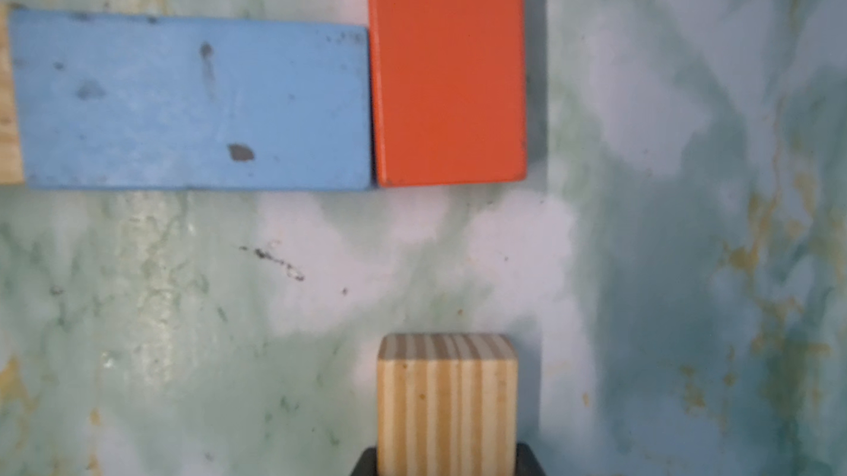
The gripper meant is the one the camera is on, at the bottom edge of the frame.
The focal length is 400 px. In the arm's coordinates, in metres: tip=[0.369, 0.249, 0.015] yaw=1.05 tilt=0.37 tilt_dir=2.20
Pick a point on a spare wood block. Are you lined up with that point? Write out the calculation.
Spare wood block: at (448, 389)
Going straight down, the gripper lands at: (433, 469)
Offset right in the image ≈ 0.001 m
Offset up in the image ≈ 0.025 m
Image right, in the arm's axes = (cos(yaw), sin(yaw)) = (cos(1.05), sin(1.05)) = (0.498, 0.867)
Image up, in the arm's axes = (-sin(yaw), cos(yaw)) = (-0.867, 0.498)
Move = offset right × image right + offset up × image up = 0.001 × (0.498, 0.867) + 0.025 × (-0.867, 0.498) = (-0.021, 0.013) m
Target = tip + move = (0.369, 0.249) + (-0.021, 0.013) = (0.348, 0.262) m
Distance to move = √((-0.021)² + 0.013²) = 0.025 m
Lined up (within 0.02 m)? 0.025 ≥ 0.02, so no
